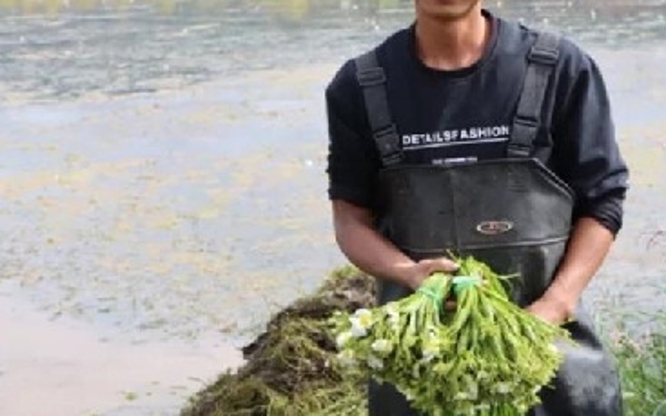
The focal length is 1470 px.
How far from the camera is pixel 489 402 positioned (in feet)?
8.82

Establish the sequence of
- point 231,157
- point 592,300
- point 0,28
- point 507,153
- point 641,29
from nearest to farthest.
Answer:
point 507,153 < point 592,300 < point 231,157 < point 641,29 < point 0,28

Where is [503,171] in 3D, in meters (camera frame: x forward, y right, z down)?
(2.89, 0.34, -0.07)

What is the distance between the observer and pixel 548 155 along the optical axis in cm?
296

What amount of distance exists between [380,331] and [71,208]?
21.8 feet

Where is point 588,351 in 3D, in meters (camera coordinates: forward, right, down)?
(3.00, 0.52, 0.29)

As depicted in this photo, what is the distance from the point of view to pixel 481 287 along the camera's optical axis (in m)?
2.74

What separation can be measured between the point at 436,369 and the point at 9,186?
7536mm

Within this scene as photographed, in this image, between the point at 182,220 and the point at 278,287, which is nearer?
the point at 278,287

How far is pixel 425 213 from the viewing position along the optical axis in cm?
294

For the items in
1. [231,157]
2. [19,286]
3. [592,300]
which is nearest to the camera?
[592,300]

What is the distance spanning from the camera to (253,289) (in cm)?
714

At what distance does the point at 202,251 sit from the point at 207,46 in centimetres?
867

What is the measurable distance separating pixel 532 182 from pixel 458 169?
15cm

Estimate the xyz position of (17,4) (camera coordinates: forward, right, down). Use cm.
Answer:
(2332, -502, -323)

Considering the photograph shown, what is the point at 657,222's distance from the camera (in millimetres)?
7519

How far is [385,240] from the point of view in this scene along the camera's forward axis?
9.91 ft

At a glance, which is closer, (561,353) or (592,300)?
(561,353)

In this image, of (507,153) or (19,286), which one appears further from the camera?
(19,286)

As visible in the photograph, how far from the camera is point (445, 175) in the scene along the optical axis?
290 cm

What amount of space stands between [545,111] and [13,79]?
487 inches

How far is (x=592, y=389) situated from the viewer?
2.96 m

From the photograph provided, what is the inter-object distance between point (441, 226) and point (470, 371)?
1.21ft
